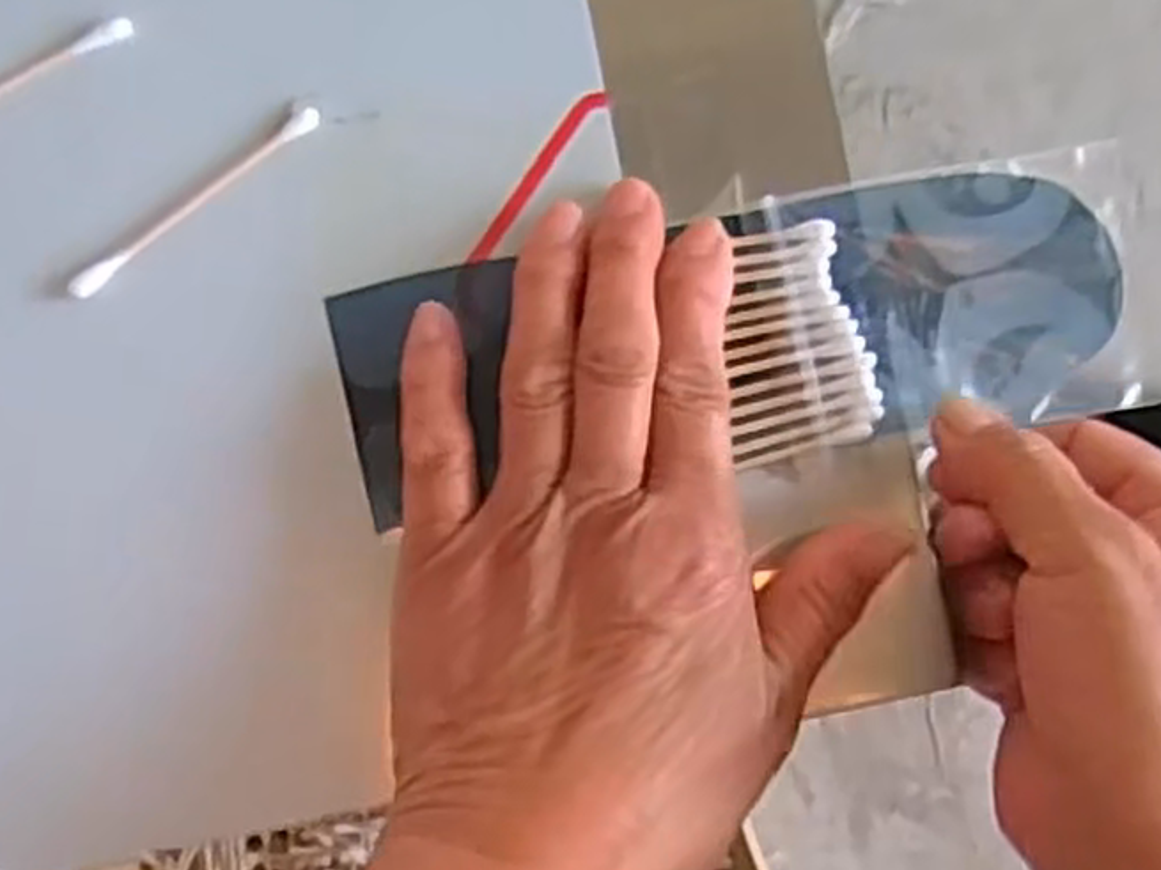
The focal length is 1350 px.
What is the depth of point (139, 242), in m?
0.324
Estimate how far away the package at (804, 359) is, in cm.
33.4
